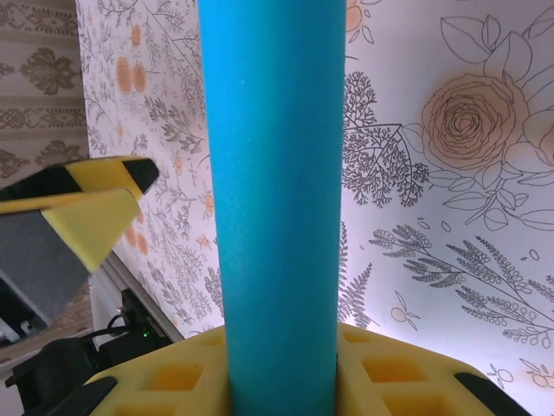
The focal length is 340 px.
[request] Is the surface at (228, 263) in front of the surface at (367, 74), as seen from the camera? (Y/N)
[reply] Y.
[request] Tell me if the surface at (115, 232) is beyond 200 millimeters from the camera. (Y/N)
[reply] N.
[request] For this image, determine the depth of the surface at (111, 313). Roughly is fine.
[reply] About 608 millimeters.
[request] Could you check which is nearer to the camera, the surface at (80, 236) or the surface at (130, 66)?
[reply] The surface at (80, 236).
[request] What distance separates the surface at (119, 68) from the camera? Roughly is fine.
[reply] About 375 millimeters.
[request] how far is the surface at (80, 236) from the surface at (367, 74) in real life
Roughly is fine.
[reply] About 157 millimeters.
